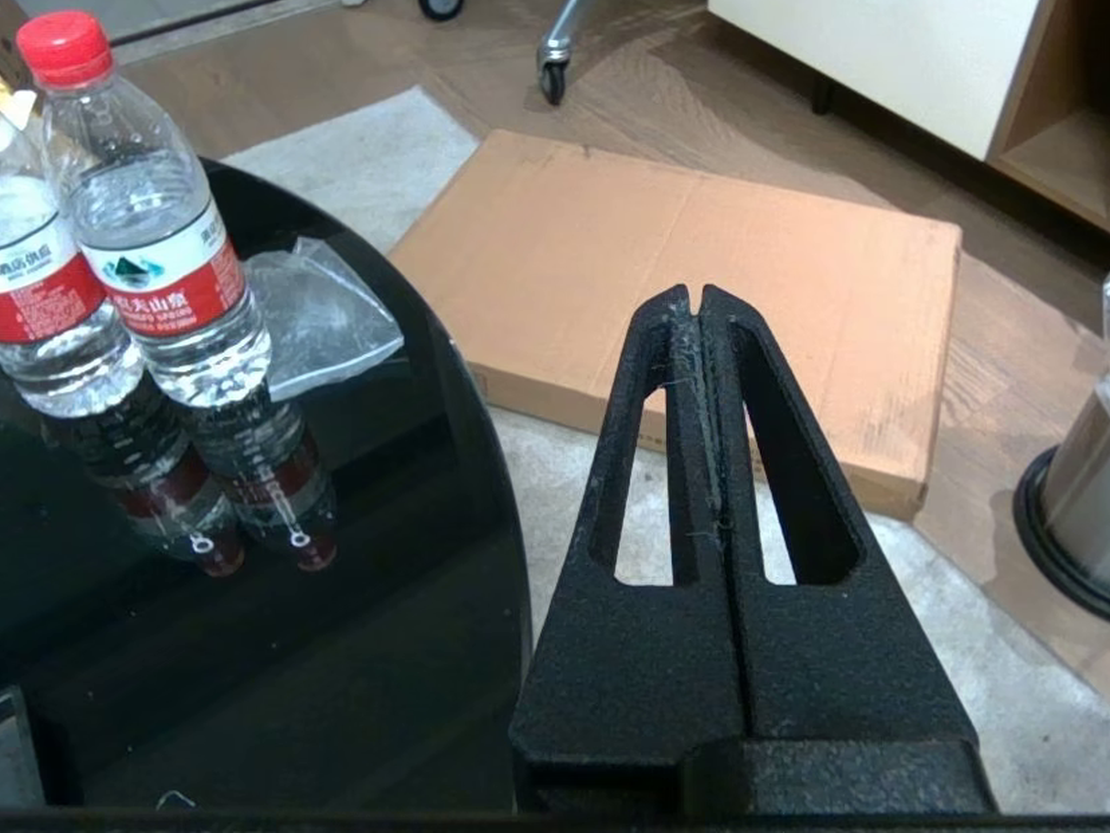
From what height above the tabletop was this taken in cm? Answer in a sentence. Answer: The lens's height over the tabletop is 36.0 cm.
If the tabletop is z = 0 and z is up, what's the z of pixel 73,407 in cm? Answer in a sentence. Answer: Pixel 73,407 is 1.8 cm above the tabletop.
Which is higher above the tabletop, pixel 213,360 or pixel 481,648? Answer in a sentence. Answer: The one that's higher is pixel 213,360.
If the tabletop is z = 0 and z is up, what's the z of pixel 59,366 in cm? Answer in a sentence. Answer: Relative to the tabletop, the height of pixel 59,366 is 4.7 cm.
